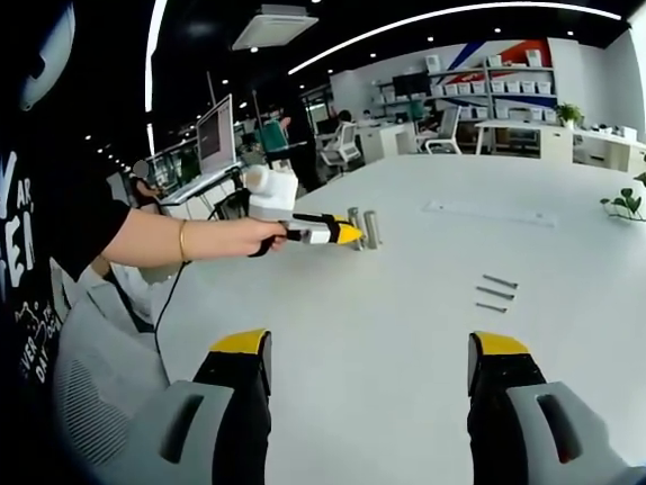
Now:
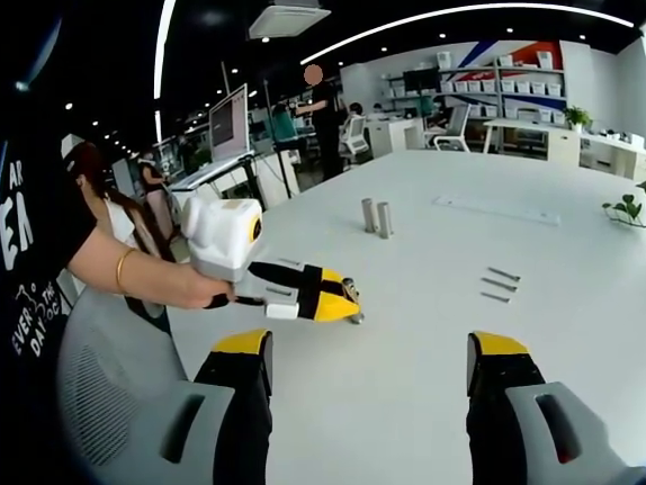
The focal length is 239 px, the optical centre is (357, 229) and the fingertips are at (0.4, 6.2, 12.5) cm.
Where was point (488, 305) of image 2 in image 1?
[484, 315]
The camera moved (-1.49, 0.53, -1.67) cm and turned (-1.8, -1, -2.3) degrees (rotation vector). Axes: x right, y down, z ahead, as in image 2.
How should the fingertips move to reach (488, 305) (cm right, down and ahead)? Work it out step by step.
Match in image 1: (484, 315)
Lens distortion: too large to triangulate
Estimated depth ≈ 25.1 cm
Right of the camera ≈ 15.9 cm
Down from the camera ≈ 9.3 cm
From the fingertips = (right, down, depth) − fingertips = (15.9, 9.3, 25.1) − (0.4, 6.2, 12.5) = (15.5, 3.1, 12.6) cm
Between the fingers? no
